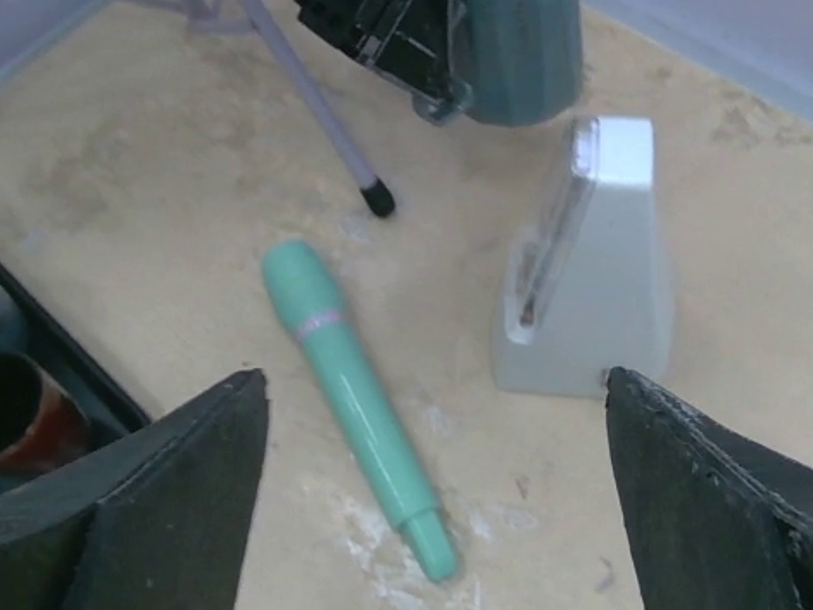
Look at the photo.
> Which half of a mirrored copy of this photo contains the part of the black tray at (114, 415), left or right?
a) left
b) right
b
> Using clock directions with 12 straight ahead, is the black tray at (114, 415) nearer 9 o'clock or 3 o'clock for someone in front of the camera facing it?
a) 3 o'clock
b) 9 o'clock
a
